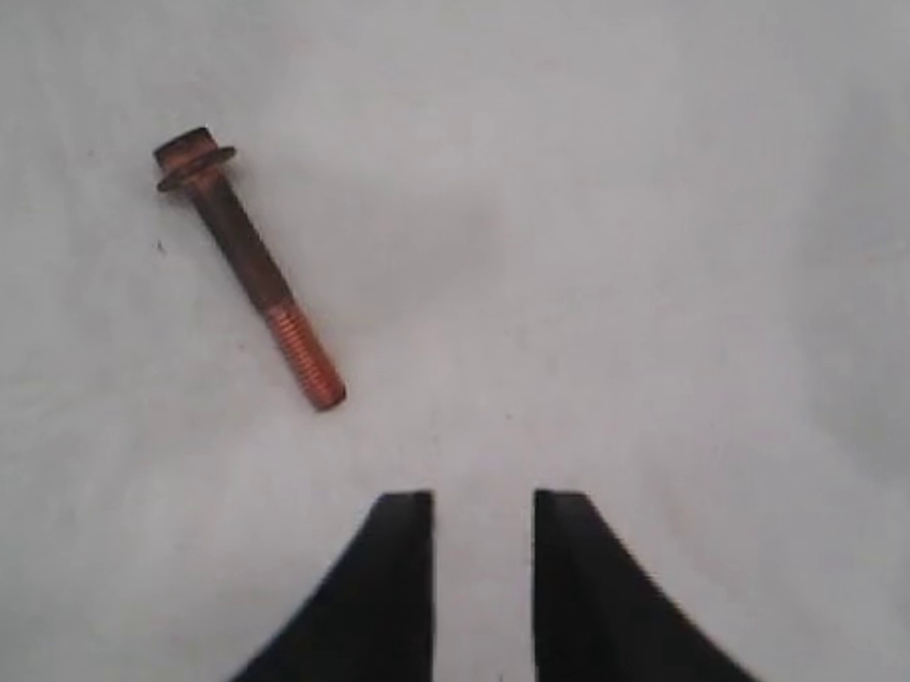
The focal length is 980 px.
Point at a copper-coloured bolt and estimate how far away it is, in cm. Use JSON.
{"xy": [246, 266], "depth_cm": 23.8}
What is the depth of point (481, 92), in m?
0.29
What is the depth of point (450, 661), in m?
0.26
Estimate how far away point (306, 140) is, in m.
0.26
